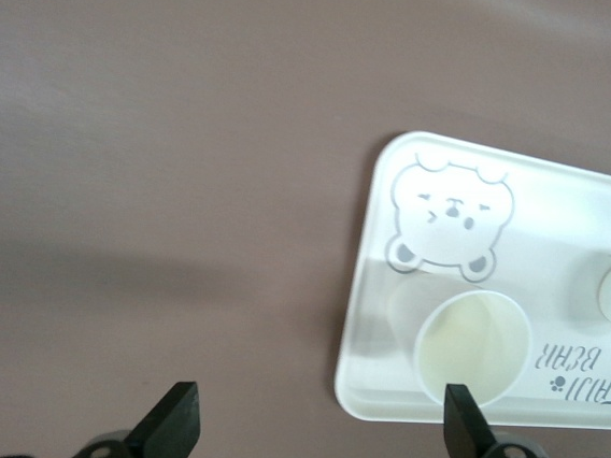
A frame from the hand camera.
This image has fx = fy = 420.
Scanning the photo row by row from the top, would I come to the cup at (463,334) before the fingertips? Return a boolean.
true
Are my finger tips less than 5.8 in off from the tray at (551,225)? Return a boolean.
false
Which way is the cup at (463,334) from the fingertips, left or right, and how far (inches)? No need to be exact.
4 in to the right
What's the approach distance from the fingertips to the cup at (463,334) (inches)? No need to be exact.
7 in
